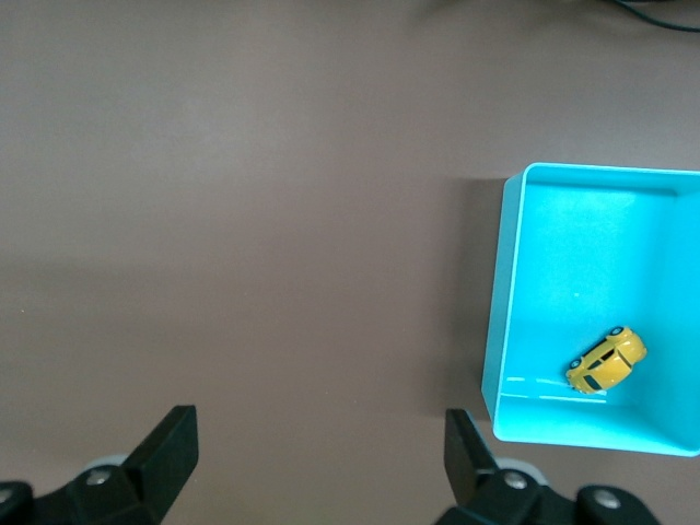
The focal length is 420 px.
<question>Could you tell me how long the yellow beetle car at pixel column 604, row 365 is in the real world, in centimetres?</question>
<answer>10.3 cm</answer>
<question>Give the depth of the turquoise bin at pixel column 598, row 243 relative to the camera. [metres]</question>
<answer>0.555 m</answer>
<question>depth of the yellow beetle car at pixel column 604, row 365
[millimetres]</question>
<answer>538 mm</answer>
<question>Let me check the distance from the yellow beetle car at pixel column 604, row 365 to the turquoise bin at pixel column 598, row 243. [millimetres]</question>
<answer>159 mm</answer>
